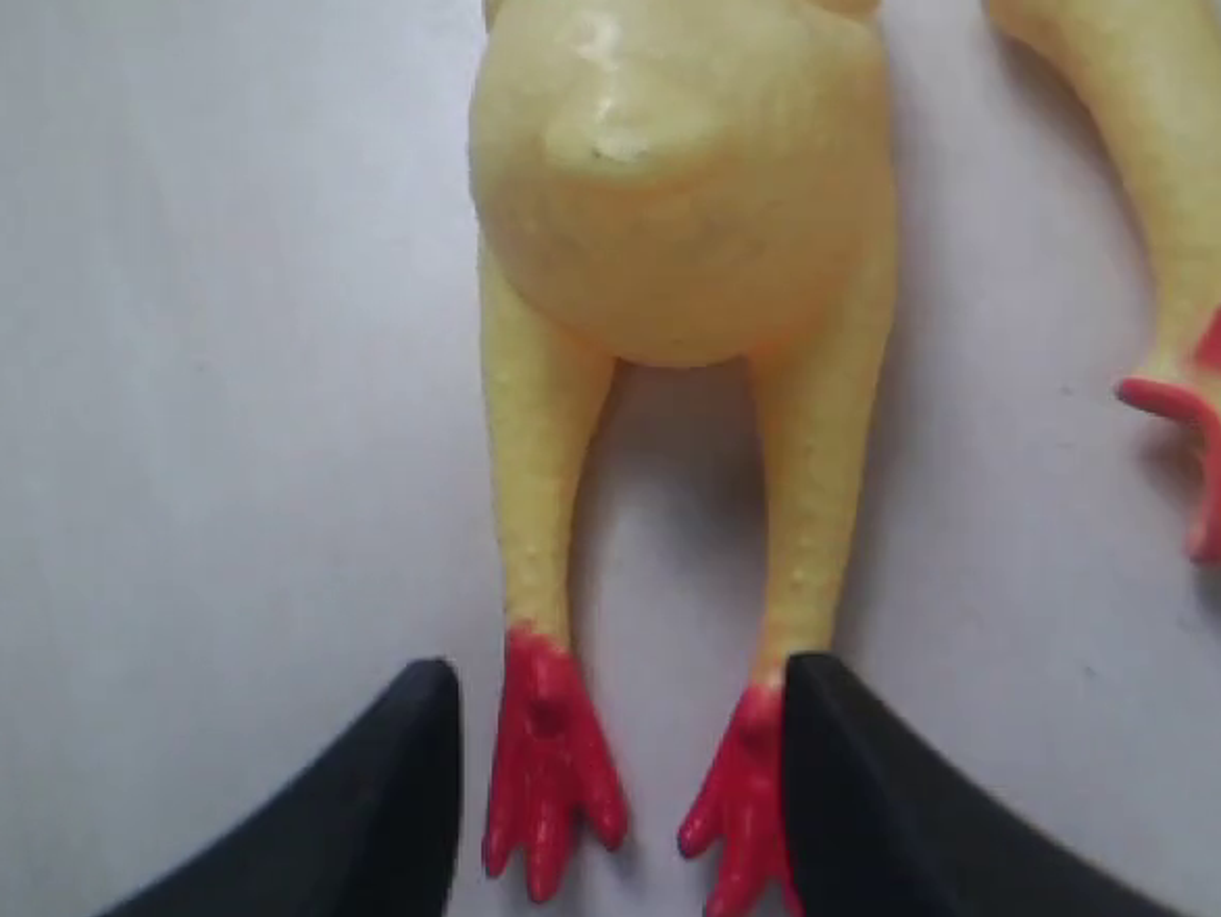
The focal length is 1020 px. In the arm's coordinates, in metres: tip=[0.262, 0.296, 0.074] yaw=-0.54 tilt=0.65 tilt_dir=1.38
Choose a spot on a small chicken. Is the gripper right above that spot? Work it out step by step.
Small chicken: pixel (680, 157)
Going straight down, the gripper lands at: (715, 736)
Gap right in the image ≈ 0.003 m
Gap up in the image ≈ 0.084 m
Image right, in the arm's axes = (cos(yaw), sin(yaw)) = (cos(-0.54), sin(-0.54)) = (0.858, -0.514)
Image up, in the arm's axes = (-sin(yaw), cos(yaw)) = (0.514, 0.858)
Move = gap right × image right + gap up × image up = 0.003 × (0.858, -0.514) + 0.084 × (0.514, 0.858) = (0.046, 0.071) m
New position = tip + move = (0.262, 0.296) + (0.046, 0.071) = (0.308, 0.367) m
Length of the move = √(0.046² + 0.071²) = 0.085 m
Lined up (within 0.02 m)? 0.085 ≥ 0.02, so no
